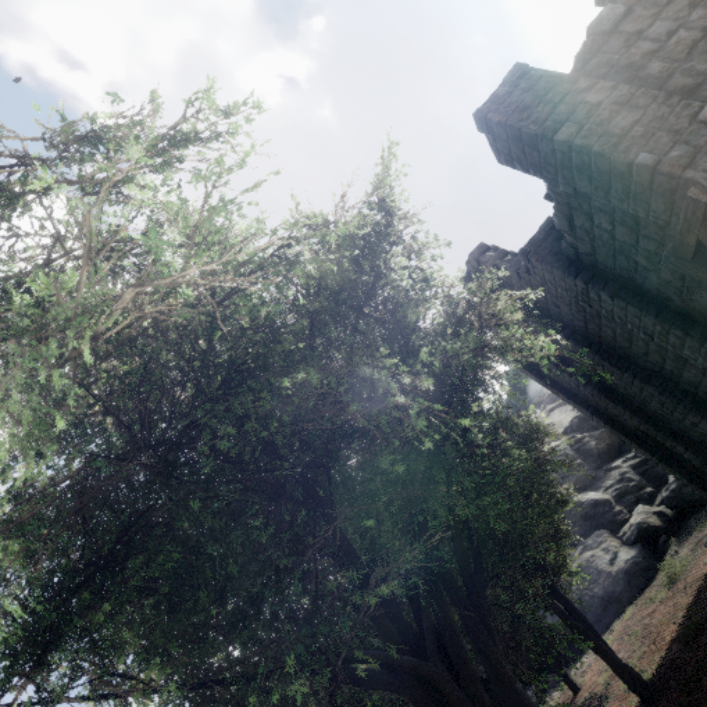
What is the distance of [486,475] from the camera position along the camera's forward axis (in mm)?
8290

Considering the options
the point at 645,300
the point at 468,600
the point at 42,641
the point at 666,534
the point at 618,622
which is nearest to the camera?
the point at 42,641

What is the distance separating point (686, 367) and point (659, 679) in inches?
408

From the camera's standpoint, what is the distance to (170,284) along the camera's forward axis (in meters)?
2.13

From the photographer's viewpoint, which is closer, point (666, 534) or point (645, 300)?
point (645, 300)

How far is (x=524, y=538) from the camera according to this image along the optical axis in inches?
365

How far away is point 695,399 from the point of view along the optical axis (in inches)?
531

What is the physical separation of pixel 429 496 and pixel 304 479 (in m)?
1.58

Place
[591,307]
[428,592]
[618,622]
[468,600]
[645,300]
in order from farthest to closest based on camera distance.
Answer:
[618,622]
[591,307]
[645,300]
[468,600]
[428,592]

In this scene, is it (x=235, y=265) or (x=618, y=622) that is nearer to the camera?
(x=235, y=265)

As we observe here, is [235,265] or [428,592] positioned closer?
[235,265]

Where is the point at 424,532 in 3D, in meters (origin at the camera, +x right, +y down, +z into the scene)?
(1.04, 2.61, 6.83)

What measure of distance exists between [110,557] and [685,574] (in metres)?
25.3

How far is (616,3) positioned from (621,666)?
59.0 feet

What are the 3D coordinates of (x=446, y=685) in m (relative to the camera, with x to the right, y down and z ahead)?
(1.11, 3.94, 5.69)

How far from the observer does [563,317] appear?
15.3m

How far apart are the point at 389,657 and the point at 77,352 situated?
507 centimetres

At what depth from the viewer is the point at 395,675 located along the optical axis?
599 centimetres

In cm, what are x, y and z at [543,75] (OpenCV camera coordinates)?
(345, -508, 773)

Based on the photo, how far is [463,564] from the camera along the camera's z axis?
25.5 ft

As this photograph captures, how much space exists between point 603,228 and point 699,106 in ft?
10.1

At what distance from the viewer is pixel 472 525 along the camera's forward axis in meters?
8.62

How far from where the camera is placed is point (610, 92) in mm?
6975
